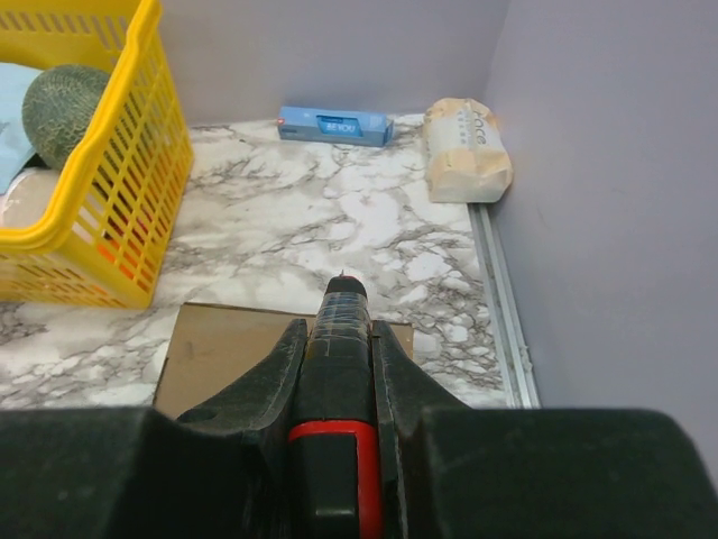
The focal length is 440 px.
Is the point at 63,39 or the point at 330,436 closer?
the point at 330,436

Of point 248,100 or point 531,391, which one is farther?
point 248,100

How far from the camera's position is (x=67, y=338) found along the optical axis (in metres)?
0.54

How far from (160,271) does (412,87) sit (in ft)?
1.48

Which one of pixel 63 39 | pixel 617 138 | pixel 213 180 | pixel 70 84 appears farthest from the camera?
pixel 213 180

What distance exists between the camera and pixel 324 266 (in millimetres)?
582

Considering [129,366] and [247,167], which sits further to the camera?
[247,167]

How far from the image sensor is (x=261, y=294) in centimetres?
56.5

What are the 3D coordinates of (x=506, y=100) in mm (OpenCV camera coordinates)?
(199, -235, 602)

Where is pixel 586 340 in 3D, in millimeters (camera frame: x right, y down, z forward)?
(230, 71, 450)

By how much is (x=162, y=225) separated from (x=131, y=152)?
12.6 cm

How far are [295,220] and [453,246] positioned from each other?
8.67 inches

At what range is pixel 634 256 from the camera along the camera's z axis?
37.1cm

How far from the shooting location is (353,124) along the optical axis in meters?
0.66

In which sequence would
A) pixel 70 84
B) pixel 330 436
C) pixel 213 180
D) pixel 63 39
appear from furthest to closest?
pixel 213 180
pixel 63 39
pixel 70 84
pixel 330 436

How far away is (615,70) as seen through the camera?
1.243ft

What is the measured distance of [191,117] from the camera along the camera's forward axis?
26.83 inches

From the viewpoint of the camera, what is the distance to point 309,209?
0.62m

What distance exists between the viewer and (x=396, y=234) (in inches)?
23.78

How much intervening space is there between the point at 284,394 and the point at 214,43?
2.020ft

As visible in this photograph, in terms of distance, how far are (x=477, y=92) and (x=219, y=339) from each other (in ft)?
1.74

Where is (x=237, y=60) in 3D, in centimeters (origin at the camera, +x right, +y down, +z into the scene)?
(-17.3, -29.3, 60.5)

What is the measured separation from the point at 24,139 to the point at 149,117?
0.15 meters
